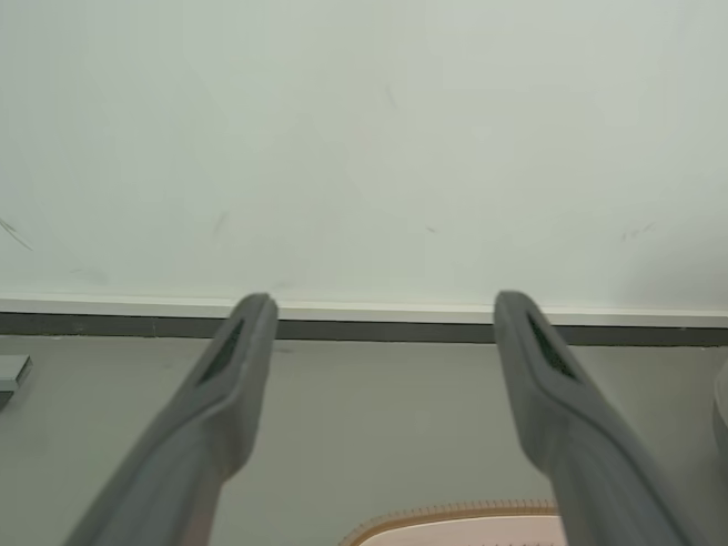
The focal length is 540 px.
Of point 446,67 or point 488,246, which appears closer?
point 446,67

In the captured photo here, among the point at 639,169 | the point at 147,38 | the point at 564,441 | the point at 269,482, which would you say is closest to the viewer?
the point at 564,441

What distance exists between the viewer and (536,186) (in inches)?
27.75

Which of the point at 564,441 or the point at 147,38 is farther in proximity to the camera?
the point at 147,38

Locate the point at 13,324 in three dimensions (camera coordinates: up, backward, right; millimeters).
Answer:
(-73, -771, -495)

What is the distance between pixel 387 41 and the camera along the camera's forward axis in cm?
59.4

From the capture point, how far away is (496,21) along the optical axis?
587 millimetres

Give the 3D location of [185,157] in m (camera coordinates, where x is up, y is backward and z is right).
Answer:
(0.141, -0.659, -0.214)

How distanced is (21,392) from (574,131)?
78.0cm

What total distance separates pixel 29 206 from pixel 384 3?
0.50m

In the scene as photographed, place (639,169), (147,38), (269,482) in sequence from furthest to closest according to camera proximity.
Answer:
(639,169) > (269,482) > (147,38)

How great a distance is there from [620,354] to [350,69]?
609mm

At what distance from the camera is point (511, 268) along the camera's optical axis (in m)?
0.78

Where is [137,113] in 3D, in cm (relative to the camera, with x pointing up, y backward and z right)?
(18.4, -62.6, -26.1)

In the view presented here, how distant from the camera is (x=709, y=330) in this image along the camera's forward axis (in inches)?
33.98

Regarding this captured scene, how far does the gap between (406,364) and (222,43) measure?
0.49m

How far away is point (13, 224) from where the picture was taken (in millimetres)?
697

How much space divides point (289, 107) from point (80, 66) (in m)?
0.23

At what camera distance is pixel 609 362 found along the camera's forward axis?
84.2 centimetres

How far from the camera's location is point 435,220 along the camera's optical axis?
72.7 centimetres

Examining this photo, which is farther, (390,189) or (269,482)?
(390,189)

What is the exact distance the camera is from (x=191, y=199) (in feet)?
2.27

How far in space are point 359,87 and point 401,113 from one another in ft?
0.19
